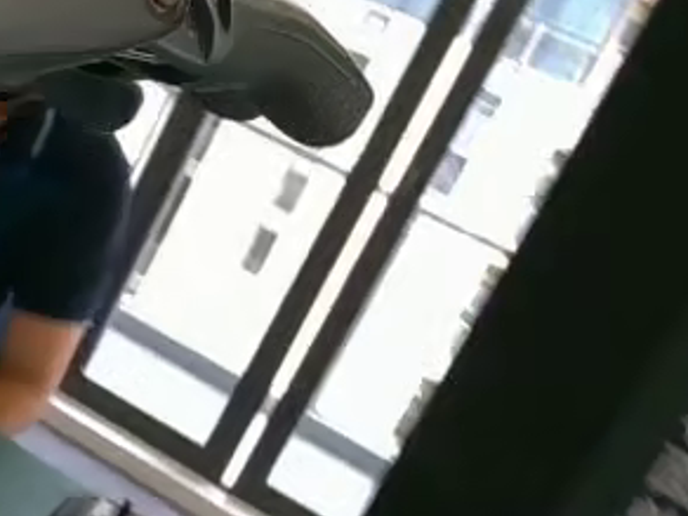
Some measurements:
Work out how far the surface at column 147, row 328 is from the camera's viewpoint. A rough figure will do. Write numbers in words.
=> Three hundred seventy-eight centimetres
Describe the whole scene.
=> The camera is tilted and looks toward tall glass panes in dark frames, with a very bright outdoor area beyond them. Part of a person in a dark short-sleeved top is at the left edge, and a grey piece of the gripper reaches in from the top. A large dark shape fills much of the right side.
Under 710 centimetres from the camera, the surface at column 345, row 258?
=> Yes
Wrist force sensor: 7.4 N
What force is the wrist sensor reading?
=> 7.4 N
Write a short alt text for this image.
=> Tilted view of bright, dark-framed glass panes with a person's arm at the left.
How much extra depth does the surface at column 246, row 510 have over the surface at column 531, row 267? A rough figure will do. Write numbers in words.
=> Three hundred thirty-three centimetres
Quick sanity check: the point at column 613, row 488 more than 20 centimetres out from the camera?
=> Yes
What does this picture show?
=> It shows a tilted indoor view of dark-framed glass panes with bright daylight outside, part of a person at the left, and a grey gripper part at the top.
